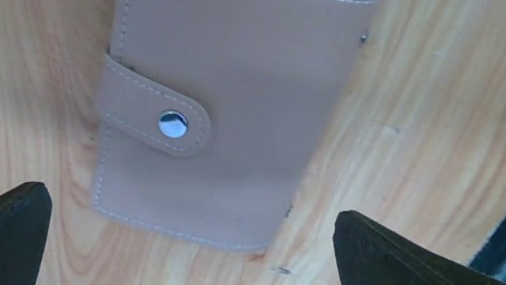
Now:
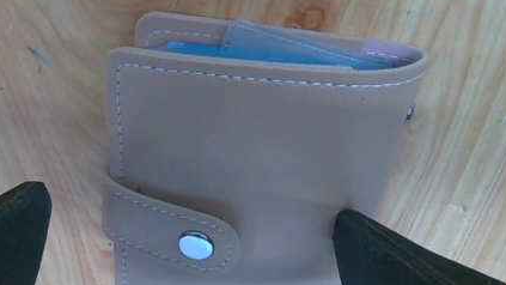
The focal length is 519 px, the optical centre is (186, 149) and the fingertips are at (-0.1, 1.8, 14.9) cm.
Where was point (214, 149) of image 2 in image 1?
[202, 38]
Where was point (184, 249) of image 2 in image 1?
[162, 127]
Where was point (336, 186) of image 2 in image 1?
[298, 90]
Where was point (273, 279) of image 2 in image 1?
[235, 170]
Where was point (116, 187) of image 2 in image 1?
[113, 63]
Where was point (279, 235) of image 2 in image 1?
[245, 126]
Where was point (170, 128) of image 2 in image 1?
[169, 15]
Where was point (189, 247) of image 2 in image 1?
[167, 125]
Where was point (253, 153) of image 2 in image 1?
[234, 46]
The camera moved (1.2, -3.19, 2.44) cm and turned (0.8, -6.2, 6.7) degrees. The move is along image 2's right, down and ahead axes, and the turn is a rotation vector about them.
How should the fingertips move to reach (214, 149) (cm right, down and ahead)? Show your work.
Same point in image 1: (202, 38)
Lens distortion: small
Without the rotation = (202, 38) rotated by (-0.8, 6.2, -6.7) degrees = (246, 40)
Parallax in y = 40 - 149 = -109 px
Pixels from centre = 40 - 149 = -109 px
Depth = (focal length · move down - pixels from centre · move ahead) / parallax = (519 · (-3.19) - (-109) · 2.44) / (-109) = (-1655.61 - (-265.96)) / (-109) = -1389.65 / (-109) = 12.7 cm
Right of the camera = (x - centre x) · depth / focal length = (214 - 186) · 12.7 / 519 = 0.7 cm
Down from the camera = (y - centre y) · depth / focal length = (149 - 149) · 12.7 / 519 = 0.0 cm
Offset = (right, down, depth) - fingertips = (0.7, 0.0, 12.7) - (-0.1, 1.8, 14.9) = (0.8, -1.8, -2.2) cm
Between the fingers? no
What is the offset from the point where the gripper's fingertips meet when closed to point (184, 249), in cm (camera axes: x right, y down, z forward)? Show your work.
Same point in image 1: (162, 127)
Lens distortion: small
Without the rotation = (162, 127) rotated by (-0.8, 6.2, -6.7) degrees = (216, 134)
Parallax in y = 134 - 249 = -115 px
Pixels from centre = 134 - 149 = -15 px
Depth = (focal length · move down - pixels from centre · move ahead) / parallax = (519 · (-3.19) - (-15) · 2.44) / (-115) = (-1655.61 - (-36.6)) / (-115) = -1619.01 / (-115) = 14.1 cm
Right of the camera = (x - centre x) · depth / focal length = (184 - 186) · 14.1 / 519 = -0.1 cm
Down from the camera = (y - centre y) · depth / focal length = (249 - 149) · 14.1 / 519 = 2.7 cm
Offset = (right, down, depth) - fingertips = (-0.1, 2.7, 14.1) - (-0.1, 1.8, 14.9) = (0.0, 0.9, -0.8) cm
Between the fingers? yes
